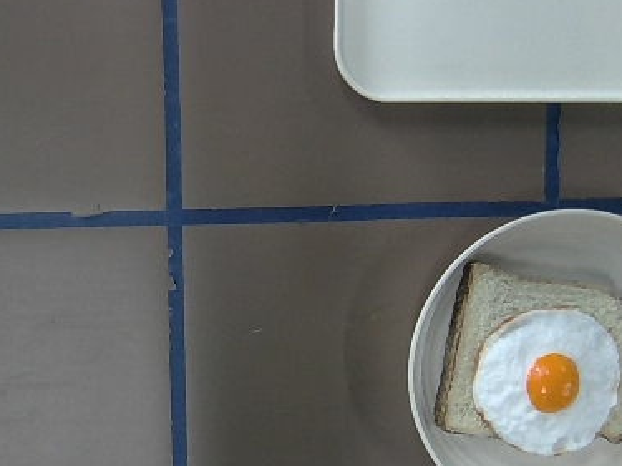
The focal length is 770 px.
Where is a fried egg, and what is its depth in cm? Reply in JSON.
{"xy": [548, 367], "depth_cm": 46.6}
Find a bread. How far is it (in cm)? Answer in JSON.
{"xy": [491, 296], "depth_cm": 47.1}
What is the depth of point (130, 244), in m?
0.485
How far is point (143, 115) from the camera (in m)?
0.479
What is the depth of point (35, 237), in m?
0.484
